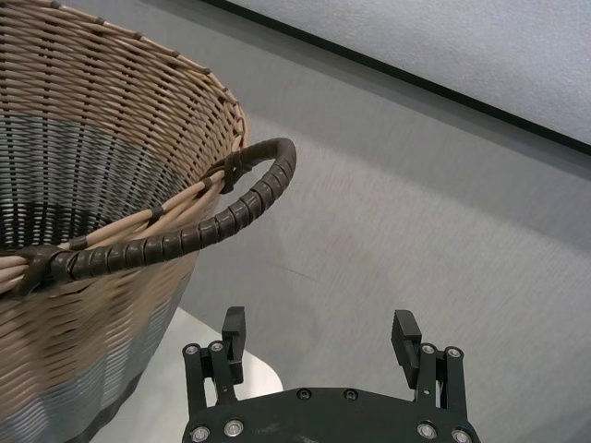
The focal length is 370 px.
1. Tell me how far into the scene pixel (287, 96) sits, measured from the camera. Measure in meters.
0.517 meters
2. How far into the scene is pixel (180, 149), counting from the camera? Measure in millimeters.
427 millimeters
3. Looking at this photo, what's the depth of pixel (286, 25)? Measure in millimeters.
456 millimeters
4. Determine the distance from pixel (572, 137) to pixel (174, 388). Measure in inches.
22.6 inches
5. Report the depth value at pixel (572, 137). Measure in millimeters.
459 millimeters
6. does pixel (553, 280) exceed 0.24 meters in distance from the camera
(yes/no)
yes
